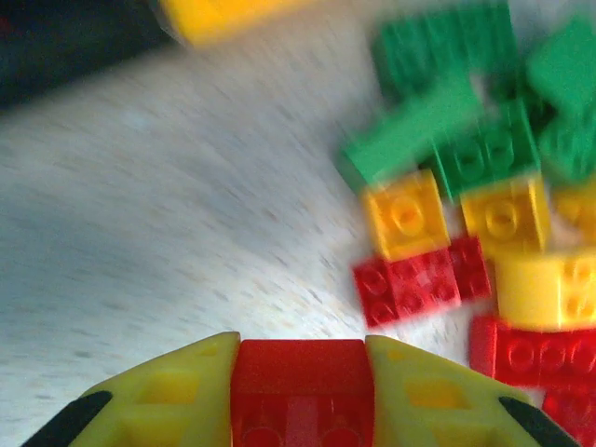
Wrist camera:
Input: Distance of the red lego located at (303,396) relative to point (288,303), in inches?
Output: approx. 4.4 in
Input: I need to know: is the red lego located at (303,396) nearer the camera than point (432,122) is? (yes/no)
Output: yes
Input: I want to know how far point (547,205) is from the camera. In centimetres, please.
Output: approx. 19.3 cm
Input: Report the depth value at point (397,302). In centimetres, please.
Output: approx. 16.9 cm
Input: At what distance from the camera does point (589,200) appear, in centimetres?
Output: approx. 17.1 cm
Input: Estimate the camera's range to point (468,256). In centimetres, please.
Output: approx. 17.2 cm
